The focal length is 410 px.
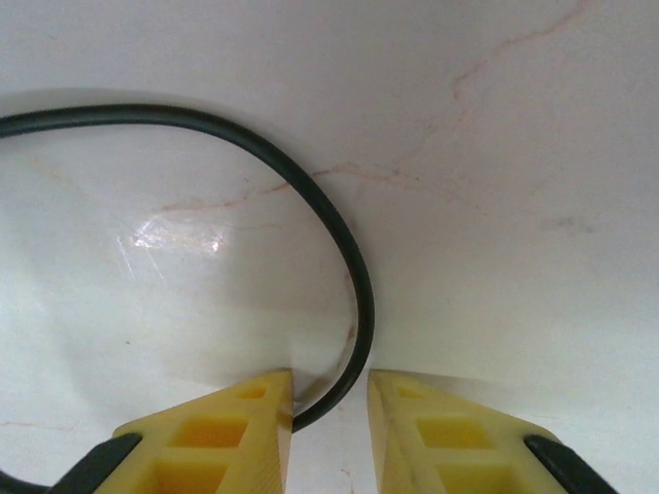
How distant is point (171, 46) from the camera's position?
61 millimetres

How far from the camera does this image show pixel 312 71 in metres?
0.06

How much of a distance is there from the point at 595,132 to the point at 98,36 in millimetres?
77

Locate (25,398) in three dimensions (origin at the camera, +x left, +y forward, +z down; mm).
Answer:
(80, 105, 40)

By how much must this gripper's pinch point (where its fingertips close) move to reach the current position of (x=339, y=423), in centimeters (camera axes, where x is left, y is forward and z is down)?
(-0.2, 0.4, 0.9)

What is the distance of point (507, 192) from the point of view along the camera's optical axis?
0.219 feet

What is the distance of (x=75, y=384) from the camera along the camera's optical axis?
10.1 cm

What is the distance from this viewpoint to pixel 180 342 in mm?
90

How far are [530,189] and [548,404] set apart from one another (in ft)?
0.17

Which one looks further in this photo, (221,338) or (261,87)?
(221,338)

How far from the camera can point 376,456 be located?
87mm

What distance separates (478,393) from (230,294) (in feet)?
0.19

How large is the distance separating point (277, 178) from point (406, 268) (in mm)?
29

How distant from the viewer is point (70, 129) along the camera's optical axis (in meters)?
0.07

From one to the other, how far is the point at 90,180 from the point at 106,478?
0.161 feet

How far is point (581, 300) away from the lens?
0.07 m

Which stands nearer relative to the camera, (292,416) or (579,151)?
(579,151)

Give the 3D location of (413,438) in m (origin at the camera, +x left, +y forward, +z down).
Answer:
(-0.014, 0.064, 0.030)

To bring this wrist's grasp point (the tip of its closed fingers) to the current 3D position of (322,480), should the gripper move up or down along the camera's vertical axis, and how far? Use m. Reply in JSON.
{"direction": "down", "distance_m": 0.030}

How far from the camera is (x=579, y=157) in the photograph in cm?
6.3

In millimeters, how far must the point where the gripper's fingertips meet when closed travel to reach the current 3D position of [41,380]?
74

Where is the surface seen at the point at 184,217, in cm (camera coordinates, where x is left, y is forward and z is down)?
(2.6, 7.5, -0.5)

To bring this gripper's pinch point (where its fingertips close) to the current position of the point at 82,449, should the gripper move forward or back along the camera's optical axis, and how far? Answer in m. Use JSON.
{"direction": "forward", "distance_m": 0.020}
